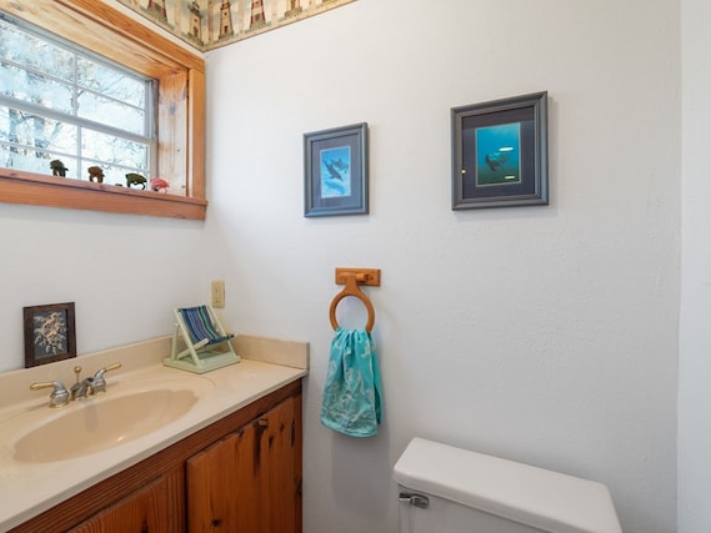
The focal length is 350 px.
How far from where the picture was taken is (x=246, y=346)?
1477 mm

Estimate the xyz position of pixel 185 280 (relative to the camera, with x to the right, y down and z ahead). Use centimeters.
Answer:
(-75, 6, 154)

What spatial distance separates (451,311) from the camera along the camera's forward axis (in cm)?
111

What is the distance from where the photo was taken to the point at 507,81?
1024mm

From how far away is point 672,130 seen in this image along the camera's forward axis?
2.82 ft

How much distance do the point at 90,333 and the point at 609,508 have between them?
1.60 meters

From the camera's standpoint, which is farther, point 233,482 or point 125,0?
point 125,0

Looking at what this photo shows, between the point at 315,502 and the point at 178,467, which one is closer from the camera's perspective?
the point at 178,467

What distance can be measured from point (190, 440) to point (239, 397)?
0.60 ft

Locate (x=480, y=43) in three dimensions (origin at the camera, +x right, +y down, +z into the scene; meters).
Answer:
(0.38, -0.68, 1.05)

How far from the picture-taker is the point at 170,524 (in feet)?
2.85

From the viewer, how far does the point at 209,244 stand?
1.58 metres

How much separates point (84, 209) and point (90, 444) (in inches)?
29.5

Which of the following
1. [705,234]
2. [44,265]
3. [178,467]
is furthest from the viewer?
[44,265]

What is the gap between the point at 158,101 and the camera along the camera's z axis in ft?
5.17

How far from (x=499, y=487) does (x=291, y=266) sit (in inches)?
38.0

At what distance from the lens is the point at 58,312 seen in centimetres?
112

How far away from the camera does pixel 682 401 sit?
2.76 ft

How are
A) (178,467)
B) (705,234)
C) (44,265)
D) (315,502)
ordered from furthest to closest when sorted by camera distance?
(315,502) > (44,265) > (178,467) > (705,234)

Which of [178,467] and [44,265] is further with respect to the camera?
[44,265]

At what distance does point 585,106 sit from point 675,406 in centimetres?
81

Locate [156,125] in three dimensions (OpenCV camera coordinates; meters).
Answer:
(-0.90, -0.64, 1.58)

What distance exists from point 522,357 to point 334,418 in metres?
0.65
